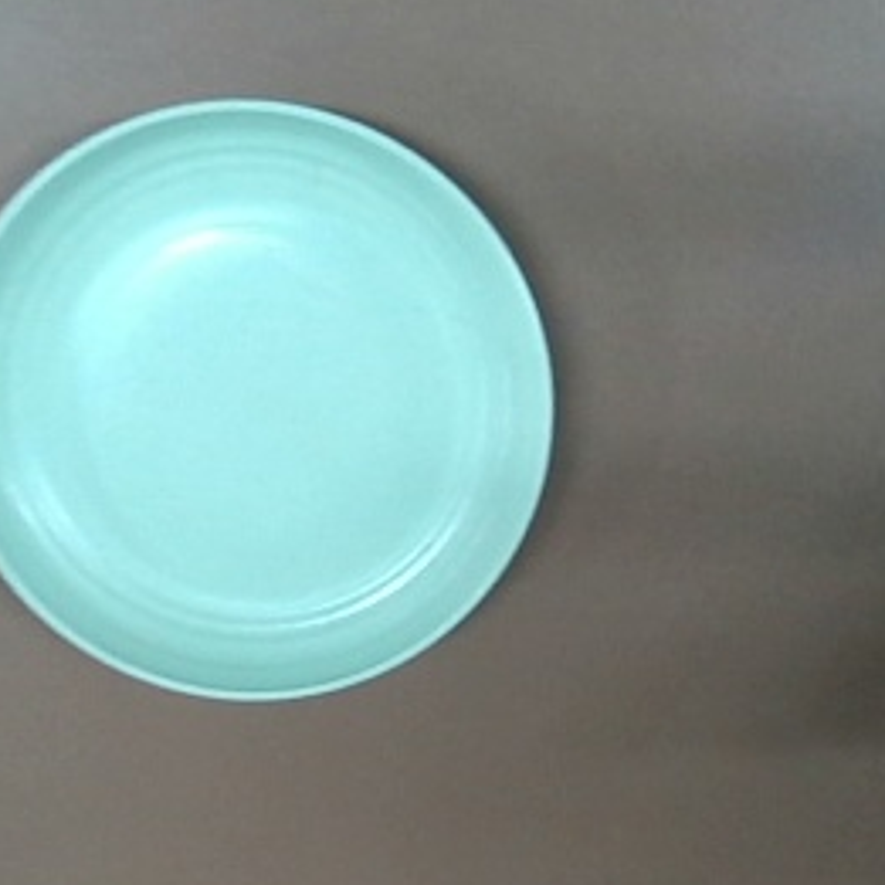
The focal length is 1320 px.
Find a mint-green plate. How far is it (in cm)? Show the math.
Location: (249, 374)
Opposite edges: (245, 103), (245, 696)
Size in the image = 696 − 103 = 593 px
True size ≈ 19.8 cm
Distance = focal length × true size ÷ size in the image = 1320 × 19.8 ÷ 593 = 44.1 cm
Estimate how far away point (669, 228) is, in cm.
43.1
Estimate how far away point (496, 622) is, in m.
0.479
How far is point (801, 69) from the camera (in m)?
0.414
